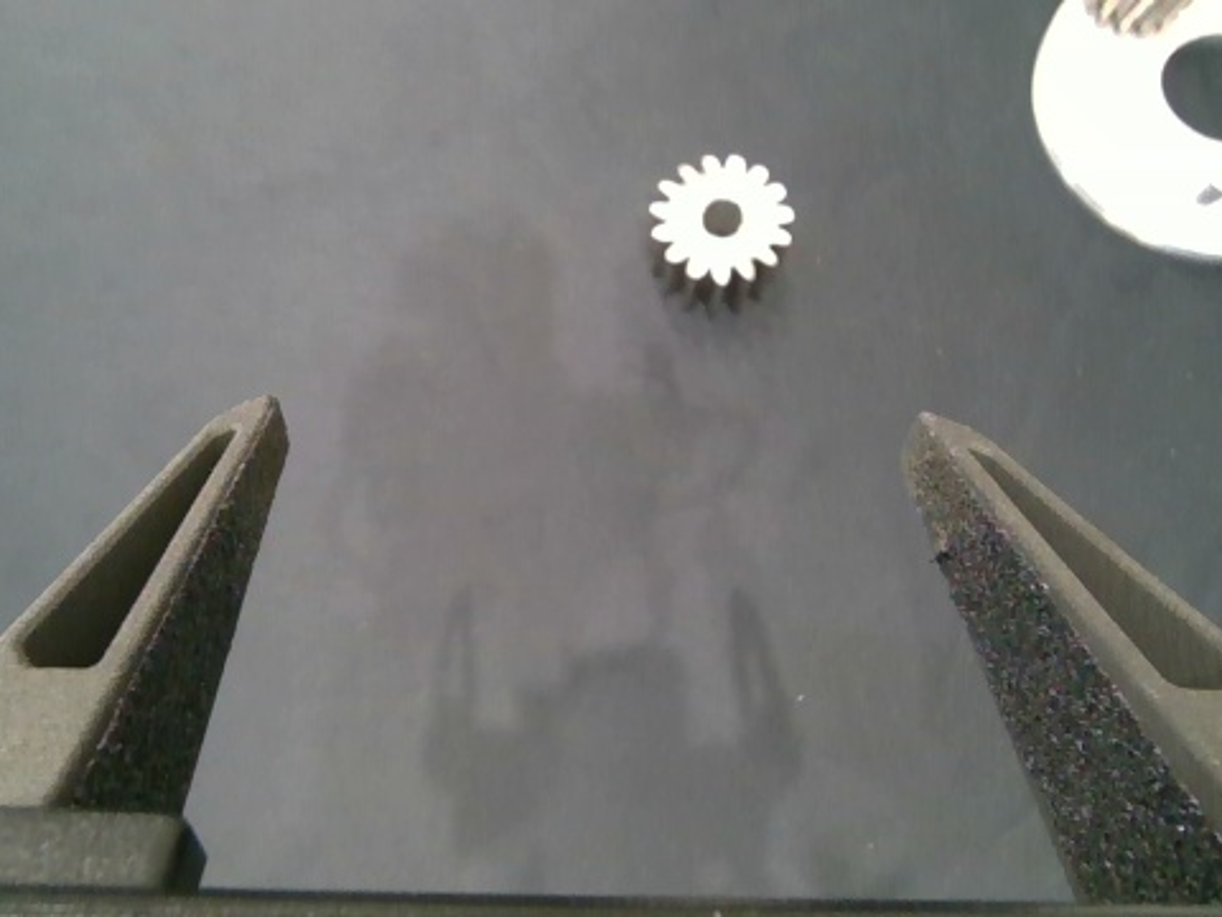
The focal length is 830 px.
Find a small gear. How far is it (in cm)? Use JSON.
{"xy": [721, 215], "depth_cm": 30.7}
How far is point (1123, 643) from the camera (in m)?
0.081
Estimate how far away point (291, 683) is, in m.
0.309
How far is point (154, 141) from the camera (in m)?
0.360
